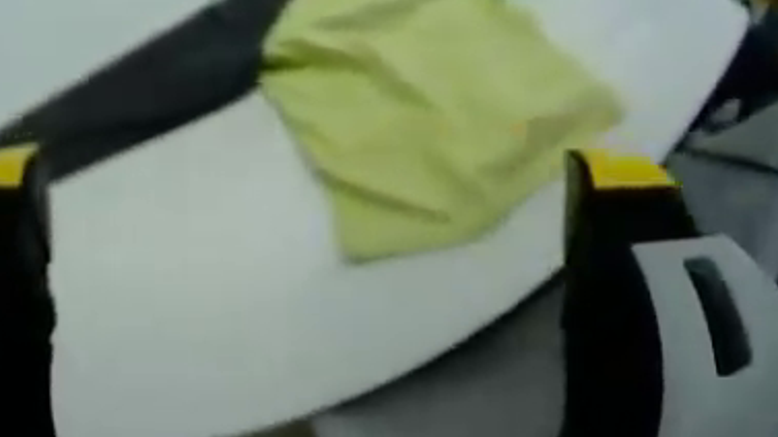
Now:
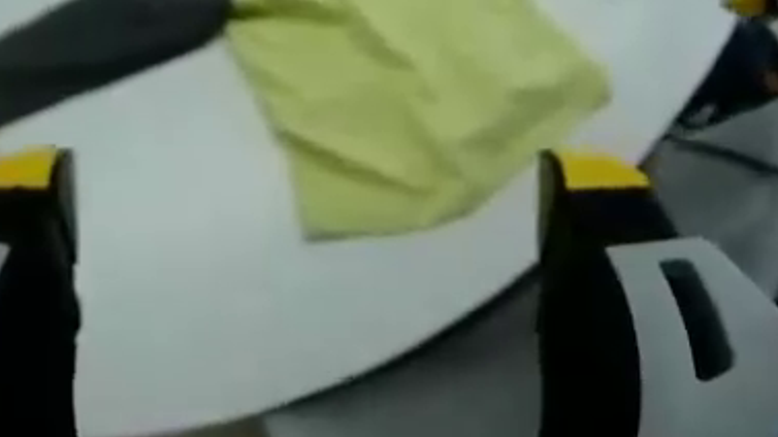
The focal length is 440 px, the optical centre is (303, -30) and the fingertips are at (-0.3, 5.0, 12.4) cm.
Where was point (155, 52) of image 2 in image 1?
[196, 106]
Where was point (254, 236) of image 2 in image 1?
[295, 262]
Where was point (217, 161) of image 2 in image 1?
[260, 200]
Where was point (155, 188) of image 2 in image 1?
[204, 226]
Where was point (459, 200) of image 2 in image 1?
[481, 221]
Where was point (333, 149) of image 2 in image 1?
[364, 184]
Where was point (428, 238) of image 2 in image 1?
[455, 254]
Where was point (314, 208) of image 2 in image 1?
[350, 235]
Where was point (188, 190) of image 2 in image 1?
[235, 226]
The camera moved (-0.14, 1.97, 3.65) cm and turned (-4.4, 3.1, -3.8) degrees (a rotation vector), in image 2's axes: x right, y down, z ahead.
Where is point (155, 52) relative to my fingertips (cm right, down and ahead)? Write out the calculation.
In image 1: (196, 106)
Lens distortion: too large to triangulate
Depth by eye ≈ 35.4 cm
Right of the camera ≈ -12.5 cm
Down from the camera ≈ 7.0 cm
From the fingertips = (right, down, depth) − fingertips = (-12.5, 7.0, 35.4) − (-0.3, 5.0, 12.4) = (-12.2, 2.0, 23.0) cm
Between the fingers? no
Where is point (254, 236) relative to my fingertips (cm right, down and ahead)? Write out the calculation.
In image 1: (295, 262)
Lens distortion: too large to triangulate
Depth by eye ≈ 24.7 cm
Right of the camera ≈ -3.2 cm
Down from the camera ≈ 17.3 cm
From the fingertips = (right, down, depth) − fingertips = (-3.2, 17.3, 24.7) − (-0.3, 5.0, 12.4) = (-2.9, 12.3, 12.3) cm
Between the fingers? no
